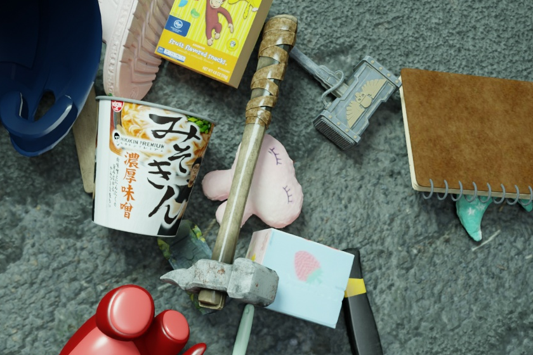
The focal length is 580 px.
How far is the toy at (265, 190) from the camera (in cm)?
64.3
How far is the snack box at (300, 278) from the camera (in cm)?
61.5
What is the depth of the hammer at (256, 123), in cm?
59.3
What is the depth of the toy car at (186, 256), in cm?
62.7
